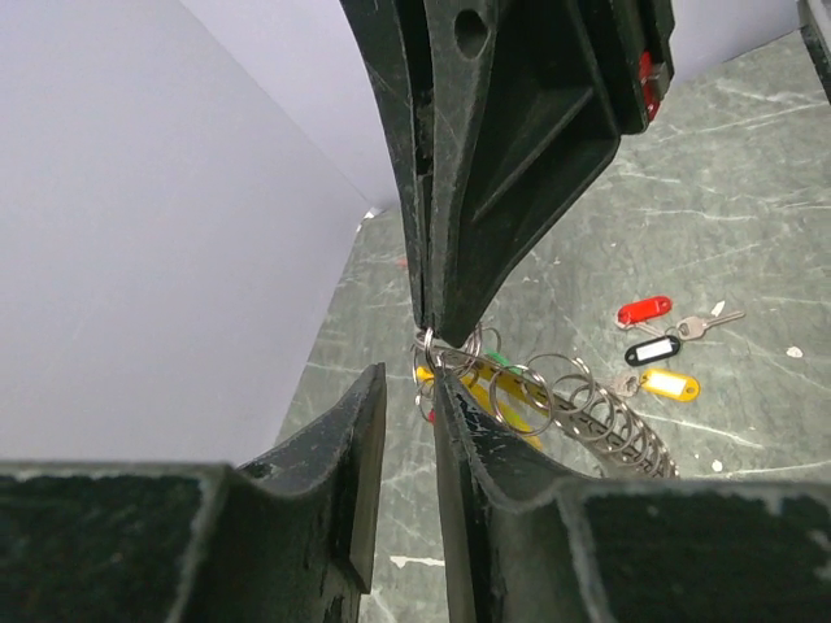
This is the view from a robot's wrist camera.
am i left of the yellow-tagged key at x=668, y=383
yes
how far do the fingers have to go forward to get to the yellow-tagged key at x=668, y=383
153 millimetres
